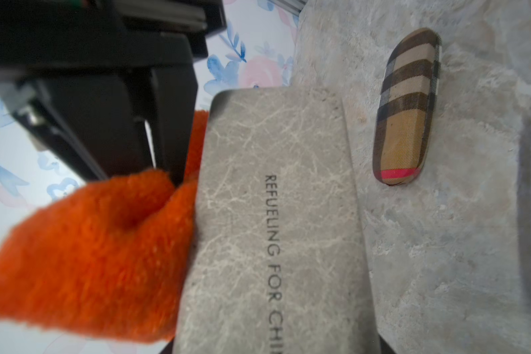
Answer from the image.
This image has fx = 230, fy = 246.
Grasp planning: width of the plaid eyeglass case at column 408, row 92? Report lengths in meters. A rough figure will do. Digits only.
0.06
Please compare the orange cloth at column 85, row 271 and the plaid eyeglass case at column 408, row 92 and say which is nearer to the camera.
orange cloth
